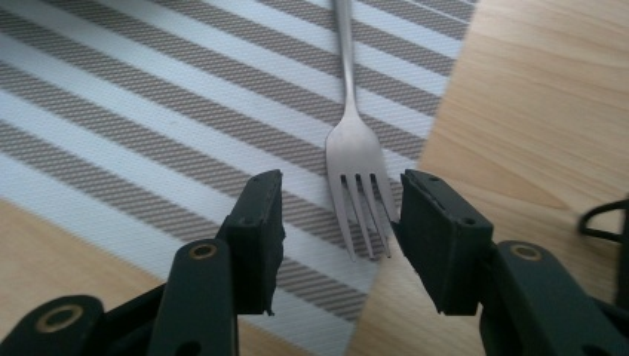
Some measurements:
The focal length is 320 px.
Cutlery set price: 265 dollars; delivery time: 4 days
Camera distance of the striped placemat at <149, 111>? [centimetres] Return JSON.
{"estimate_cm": 13.6}
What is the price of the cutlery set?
265 dollars
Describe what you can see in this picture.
A metal fork lies on a striped mat, which rests on a light wood surface. Two dark gripper fingers reach in from the bottom of the view, on either side of the fork's end. Part of a dark object with a thin loop shows at the right edge.
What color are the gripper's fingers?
Black
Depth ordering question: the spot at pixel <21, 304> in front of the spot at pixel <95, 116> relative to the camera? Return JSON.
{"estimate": true}
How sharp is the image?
Somewhat soft and slightly blurry
